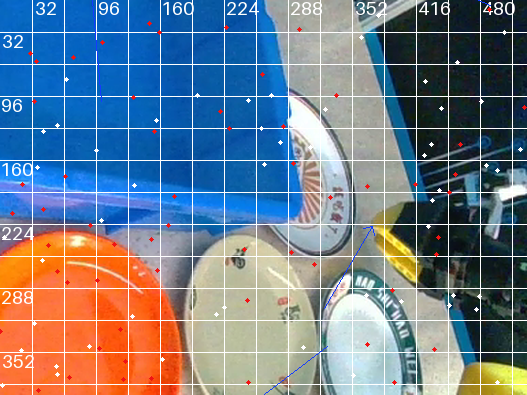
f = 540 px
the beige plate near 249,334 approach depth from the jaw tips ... 270 mm
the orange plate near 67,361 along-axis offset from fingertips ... 170 mm
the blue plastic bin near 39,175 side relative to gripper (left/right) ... Left
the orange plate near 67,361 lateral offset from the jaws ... Left 85 mm
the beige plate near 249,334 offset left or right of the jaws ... Right 34 mm
